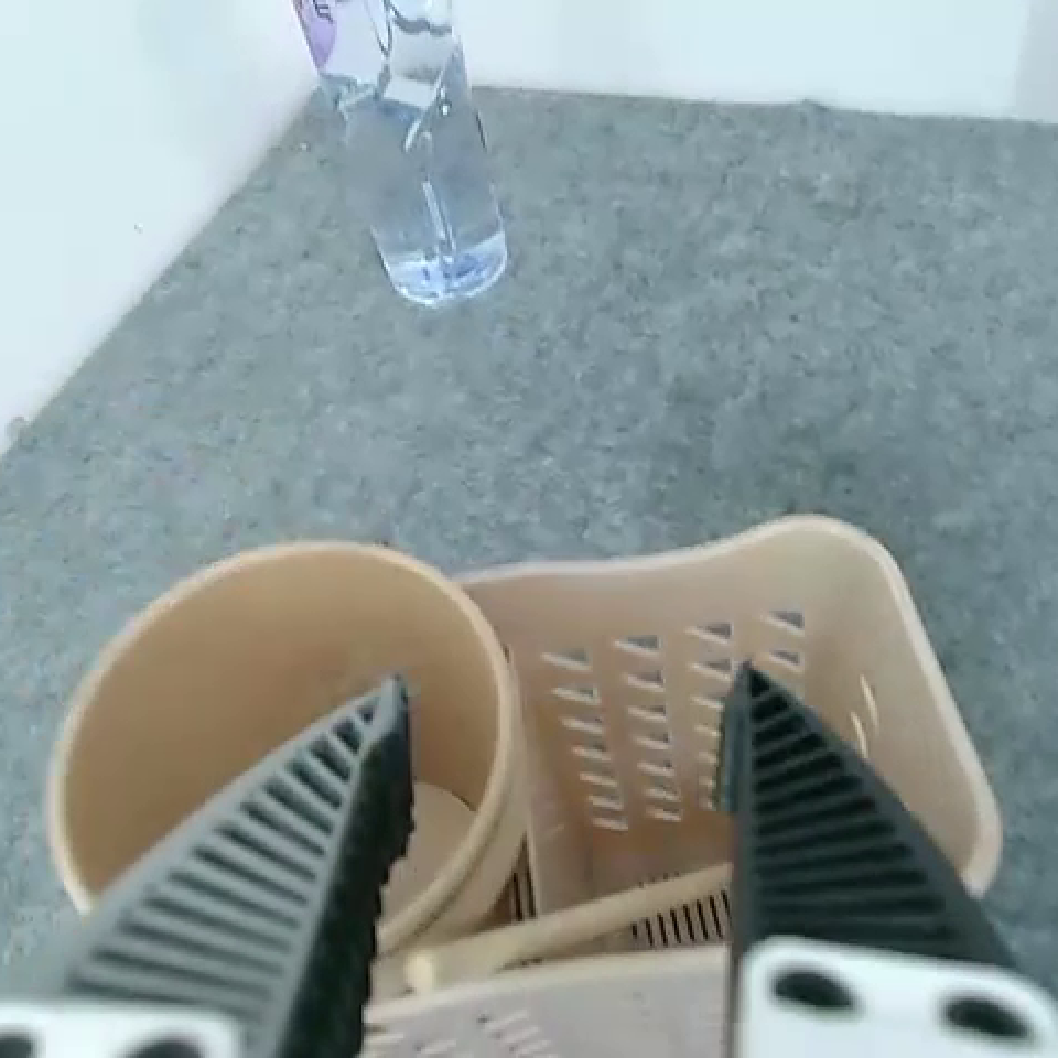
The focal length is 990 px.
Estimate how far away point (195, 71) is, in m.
0.539
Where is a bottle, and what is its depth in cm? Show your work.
Pixel: (417, 155)
Edge pixels: (349, 158), (478, 120)
Apparent size = √((478 − 349)² + (158 − 120)²) = 134 px
True size ≈ 5.9 cm
Depth = focal length × true size ÷ apparent size = 990 × 5.9 ÷ 134 = 43.6 cm
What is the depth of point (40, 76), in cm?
45.8
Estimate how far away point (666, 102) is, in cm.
55.6
